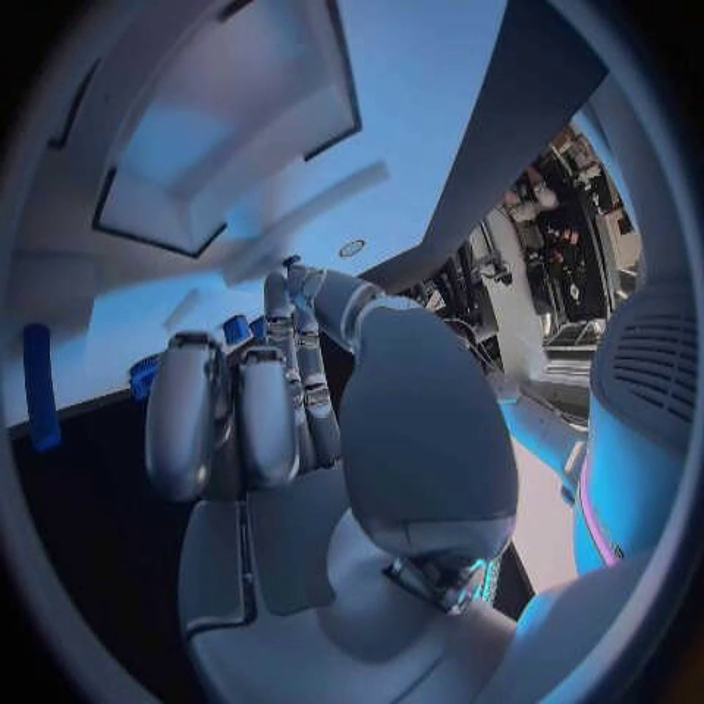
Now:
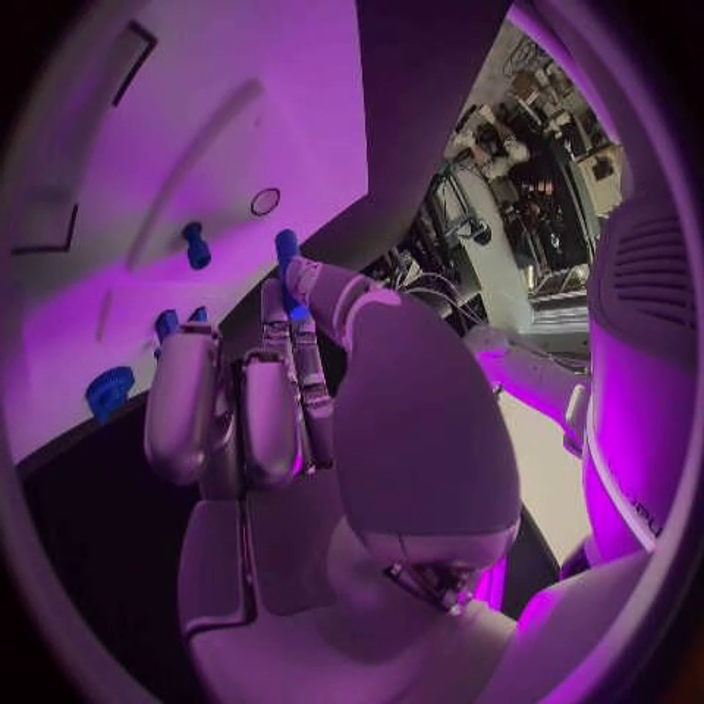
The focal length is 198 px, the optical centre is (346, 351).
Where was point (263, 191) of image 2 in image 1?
[353, 242]
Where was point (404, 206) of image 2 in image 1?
[443, 252]
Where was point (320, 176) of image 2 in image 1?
[393, 231]
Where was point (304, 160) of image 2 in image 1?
[387, 220]
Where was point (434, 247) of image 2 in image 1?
[460, 286]
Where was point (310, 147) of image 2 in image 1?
[395, 212]
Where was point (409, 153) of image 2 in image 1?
[461, 217]
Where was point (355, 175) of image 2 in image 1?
[417, 231]
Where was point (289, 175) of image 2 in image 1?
[373, 229]
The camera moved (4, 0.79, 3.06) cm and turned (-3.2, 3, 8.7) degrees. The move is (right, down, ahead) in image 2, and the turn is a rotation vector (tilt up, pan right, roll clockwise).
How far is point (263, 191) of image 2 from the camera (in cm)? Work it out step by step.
Match in image 1: (353, 242)
Lens distortion: too large to triangulate
Depth: about 10.7 cm
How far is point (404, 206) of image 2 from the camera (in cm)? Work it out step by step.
Match in image 1: (443, 252)
Lens distortion: too large to triangulate
Depth: about 30.3 cm
